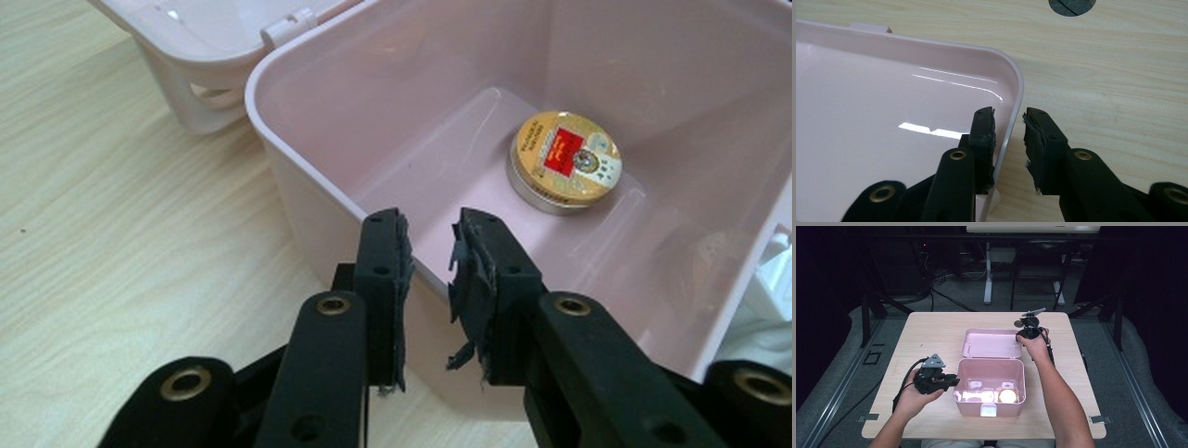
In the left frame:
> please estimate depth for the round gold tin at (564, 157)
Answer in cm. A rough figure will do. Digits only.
26
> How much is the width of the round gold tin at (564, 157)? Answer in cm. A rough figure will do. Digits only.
7
